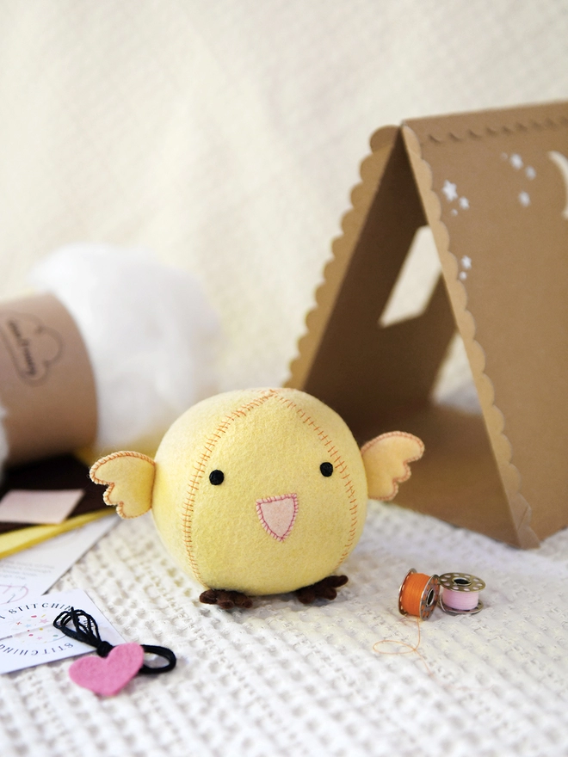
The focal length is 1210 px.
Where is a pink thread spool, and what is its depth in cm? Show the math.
Pixel: (460, 593)
Opposite edges: (444, 573), (476, 612)
Apparent size = sqrt((476 - 444)^2 + (612 - 573)^2) = 50 px
Real size: about 2.1 cm
Distance = focal length * real size / apparent size = 1210 * 2.1 / 50 = 50.8 cm
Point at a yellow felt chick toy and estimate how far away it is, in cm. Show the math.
Pixel: (258, 492)
Opposite edges: (106, 500), (408, 476)
Apparent size = sqrt((408 - 106)^2 + (500 - 476)^2) = 303 px
Real size: about 12.6 cm
Distance = focal length * real size / apparent size = 1210 * 12.6 / 303 = 50.3 cm
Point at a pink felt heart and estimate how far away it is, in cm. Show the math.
Pixel: (108, 669)
Opposite edges: (74, 681), (143, 657)
Apparent size = sqrt((143 - 74)^2 + (681 - 657)^2) = 73 px
Real size: about 2.8 cm
Distance = focal length * real size / apparent size = 1210 * 2.8 / 73 = 46.4 cm
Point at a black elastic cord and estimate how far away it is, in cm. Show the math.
Pixel: (103, 647)
Opposite edges: (56, 618), (173, 668)
Apparent size = sqrt((173 - 56)^2 + (668 - 618)^2) = 127 px
Real size: about 5.2 cm
Distance = focal length * real size / apparent size = 1210 * 5.2 / 127 = 49.5 cm
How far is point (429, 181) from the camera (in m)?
0.551
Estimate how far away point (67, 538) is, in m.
0.602
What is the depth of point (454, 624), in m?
0.508
